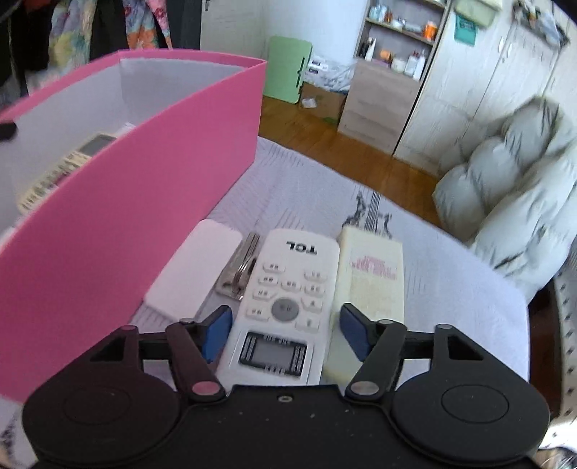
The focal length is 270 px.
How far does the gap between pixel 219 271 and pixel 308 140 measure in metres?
1.75

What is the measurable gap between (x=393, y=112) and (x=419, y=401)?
6.426 ft

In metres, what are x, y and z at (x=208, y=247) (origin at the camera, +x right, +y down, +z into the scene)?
(-0.058, -0.003, 0.197)

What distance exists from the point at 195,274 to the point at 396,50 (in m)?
2.06

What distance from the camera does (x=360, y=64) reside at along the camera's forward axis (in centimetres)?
143.9

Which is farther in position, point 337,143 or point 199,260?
point 337,143

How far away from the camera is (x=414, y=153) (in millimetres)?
1707

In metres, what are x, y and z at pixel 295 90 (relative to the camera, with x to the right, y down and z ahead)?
(0.087, -1.391, 2.030)

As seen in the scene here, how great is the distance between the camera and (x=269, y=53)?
1872 millimetres

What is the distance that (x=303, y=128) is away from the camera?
1.83 metres

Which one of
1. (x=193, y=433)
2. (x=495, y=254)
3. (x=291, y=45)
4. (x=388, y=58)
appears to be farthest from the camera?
(x=291, y=45)

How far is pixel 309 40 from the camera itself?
1679mm

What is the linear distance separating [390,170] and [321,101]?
786 millimetres

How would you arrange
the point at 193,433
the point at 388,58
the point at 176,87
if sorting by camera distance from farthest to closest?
the point at 388,58 > the point at 176,87 > the point at 193,433

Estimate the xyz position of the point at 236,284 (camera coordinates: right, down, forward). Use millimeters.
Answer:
(-34, 23, 186)

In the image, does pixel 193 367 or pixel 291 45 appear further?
pixel 291 45

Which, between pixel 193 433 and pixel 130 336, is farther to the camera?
pixel 130 336

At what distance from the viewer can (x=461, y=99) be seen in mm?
1244

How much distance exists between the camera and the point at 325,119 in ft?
6.45

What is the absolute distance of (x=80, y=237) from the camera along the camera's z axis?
91 mm

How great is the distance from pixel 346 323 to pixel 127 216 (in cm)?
12.0

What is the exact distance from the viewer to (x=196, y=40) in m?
0.64

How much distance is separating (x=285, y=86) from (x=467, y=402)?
2.48 meters
